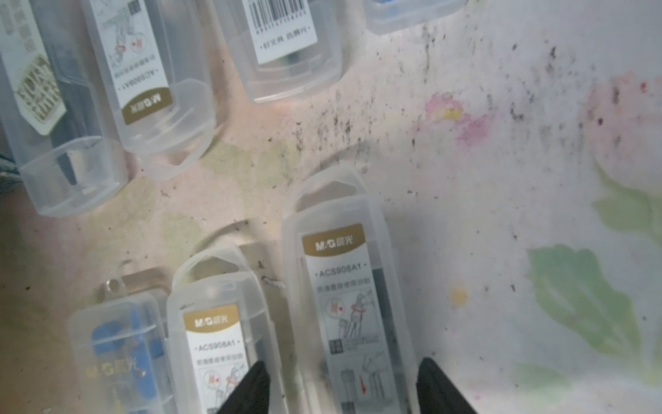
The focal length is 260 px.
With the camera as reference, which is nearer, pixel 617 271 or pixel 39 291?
pixel 617 271

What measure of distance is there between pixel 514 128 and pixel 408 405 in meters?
0.110

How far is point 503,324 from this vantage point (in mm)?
106

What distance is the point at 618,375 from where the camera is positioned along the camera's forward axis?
99 millimetres

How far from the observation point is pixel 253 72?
0.107m

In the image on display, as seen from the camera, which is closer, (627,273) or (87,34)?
(627,273)

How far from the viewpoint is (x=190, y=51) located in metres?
0.116

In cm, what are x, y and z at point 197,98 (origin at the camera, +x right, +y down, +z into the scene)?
(-5.6, -4.2, 11.4)

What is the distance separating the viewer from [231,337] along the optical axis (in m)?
0.106

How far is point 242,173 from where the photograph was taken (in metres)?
0.126

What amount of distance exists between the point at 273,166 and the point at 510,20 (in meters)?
0.112

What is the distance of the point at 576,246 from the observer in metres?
0.102

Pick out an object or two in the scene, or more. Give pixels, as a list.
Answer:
- clear case (348,302)

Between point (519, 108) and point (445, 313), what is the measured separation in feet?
0.275

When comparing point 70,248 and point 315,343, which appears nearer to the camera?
point 315,343

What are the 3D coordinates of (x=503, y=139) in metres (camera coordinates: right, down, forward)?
(0.070, -0.025, 0.107)

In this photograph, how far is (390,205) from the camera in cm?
11.5
